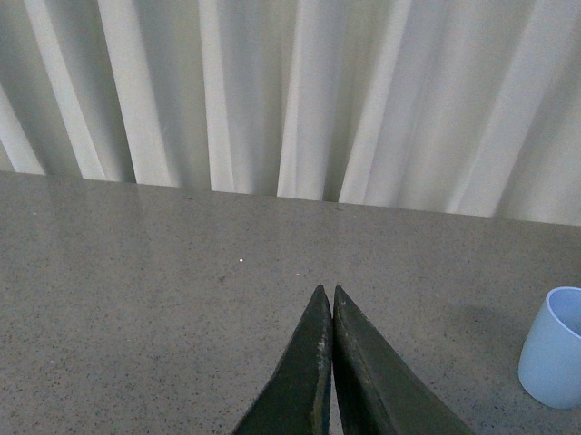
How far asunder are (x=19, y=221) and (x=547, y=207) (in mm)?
907

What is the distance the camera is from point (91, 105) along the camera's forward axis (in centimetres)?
63.0

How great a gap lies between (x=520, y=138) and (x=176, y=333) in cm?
57.8

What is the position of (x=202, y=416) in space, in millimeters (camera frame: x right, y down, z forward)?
(-80, 179, 331)

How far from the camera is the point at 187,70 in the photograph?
0.593 metres

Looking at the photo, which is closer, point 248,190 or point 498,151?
point 498,151

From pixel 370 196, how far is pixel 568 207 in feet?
1.123

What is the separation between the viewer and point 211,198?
0.681 meters

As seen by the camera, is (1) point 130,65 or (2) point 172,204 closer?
(1) point 130,65

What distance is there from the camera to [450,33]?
50.8 centimetres

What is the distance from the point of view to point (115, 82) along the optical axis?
0.597 metres

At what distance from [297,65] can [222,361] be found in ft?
1.367

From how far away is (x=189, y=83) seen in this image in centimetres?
60.6

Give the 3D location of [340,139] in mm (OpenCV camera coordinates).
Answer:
(88, -145, 627)

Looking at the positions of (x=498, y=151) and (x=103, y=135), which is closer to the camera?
(x=498, y=151)

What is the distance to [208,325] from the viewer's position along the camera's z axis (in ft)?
1.382

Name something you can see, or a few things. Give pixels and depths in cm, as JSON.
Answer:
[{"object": "cup", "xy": [556, 358], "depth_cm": 32.2}]

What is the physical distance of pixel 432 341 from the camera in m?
0.415
